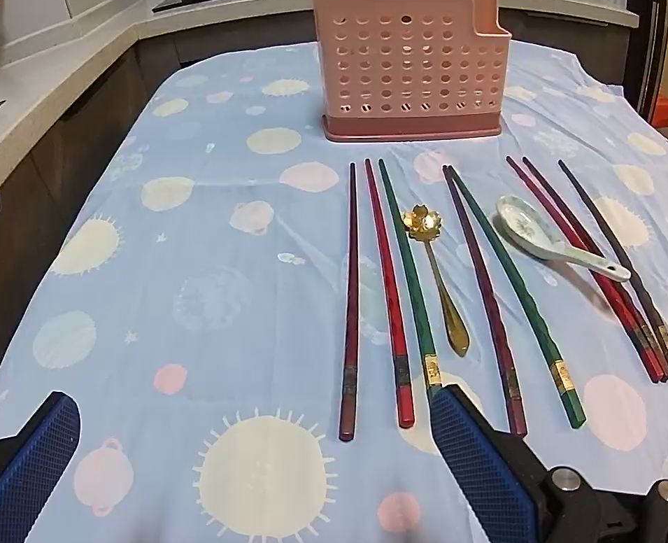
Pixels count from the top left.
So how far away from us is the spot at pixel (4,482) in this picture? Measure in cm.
around 5.8 centimeters
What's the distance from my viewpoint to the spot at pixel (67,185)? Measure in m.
around 0.529 meters
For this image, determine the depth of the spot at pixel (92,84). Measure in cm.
around 59.3 centimeters
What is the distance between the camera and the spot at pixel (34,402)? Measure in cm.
around 20.5 centimeters
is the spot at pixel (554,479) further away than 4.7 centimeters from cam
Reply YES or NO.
YES
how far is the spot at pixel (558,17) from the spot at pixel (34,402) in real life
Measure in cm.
around 123.1 centimeters
